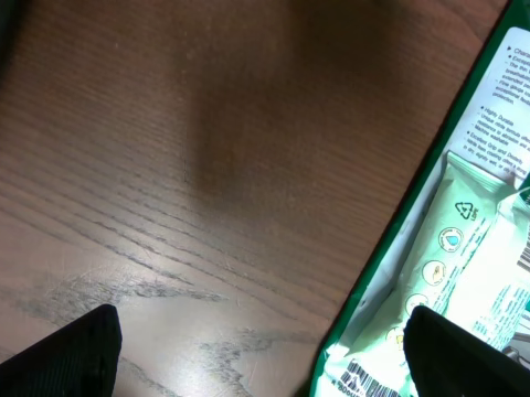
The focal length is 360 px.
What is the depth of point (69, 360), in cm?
7.4
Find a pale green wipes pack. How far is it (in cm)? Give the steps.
Position in the image: (491, 243)
Endpoints: (405, 262), (516, 324)
Size in the image = √((516 − 405)² + (324 − 262)²) = 127 px
Actual size ≈ 6.9 cm
Depth = focal length × actual size ÷ size in the image = 360 × 6.9 ÷ 127 = 19.6 cm
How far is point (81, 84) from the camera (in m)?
0.182
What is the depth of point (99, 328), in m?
0.088
